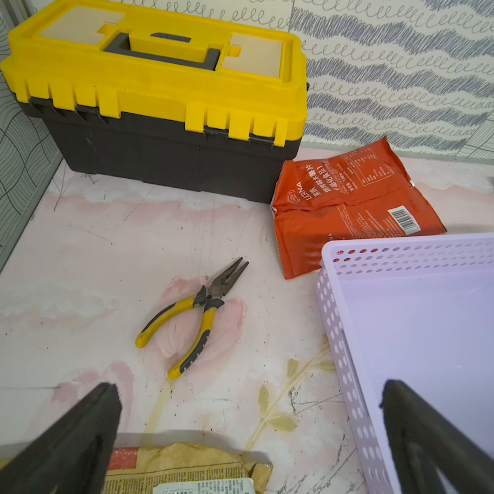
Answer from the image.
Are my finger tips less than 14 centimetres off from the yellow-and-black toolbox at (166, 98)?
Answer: No.
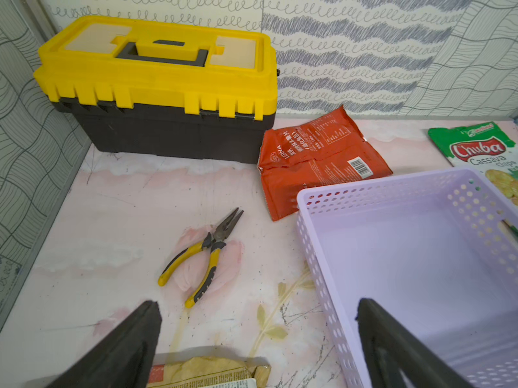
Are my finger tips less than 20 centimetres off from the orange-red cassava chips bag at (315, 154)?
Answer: No.
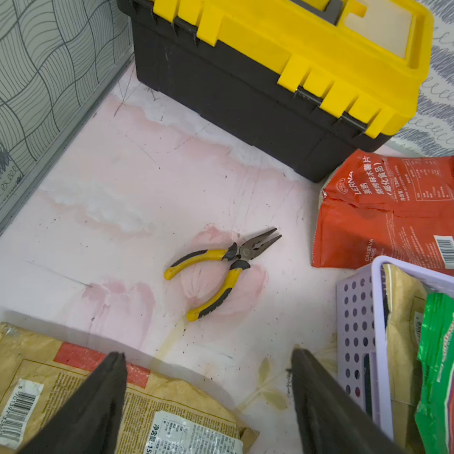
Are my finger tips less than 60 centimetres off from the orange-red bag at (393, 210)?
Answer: Yes.
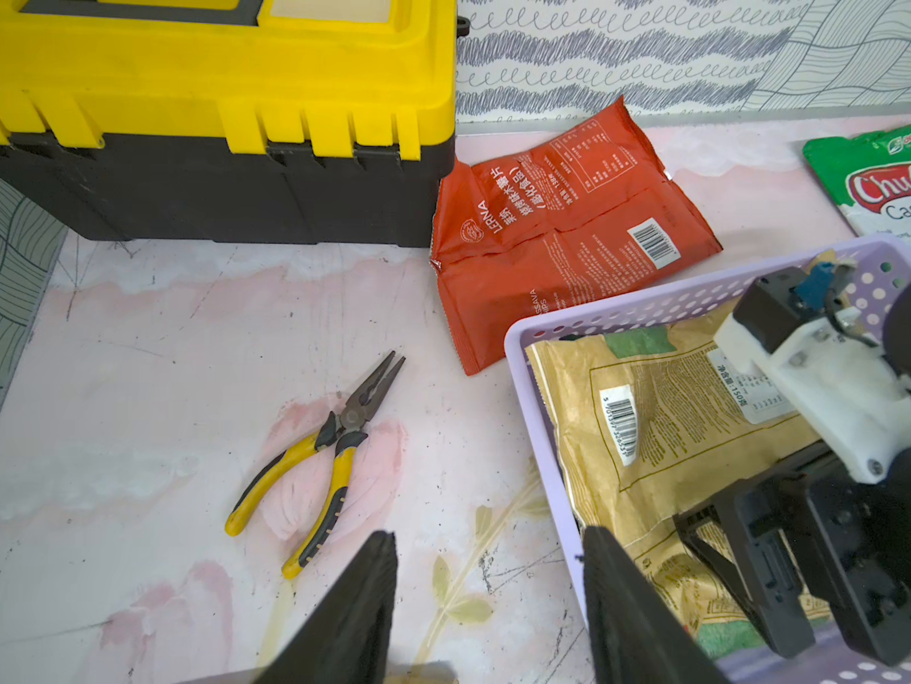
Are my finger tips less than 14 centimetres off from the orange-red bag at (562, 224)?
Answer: No.
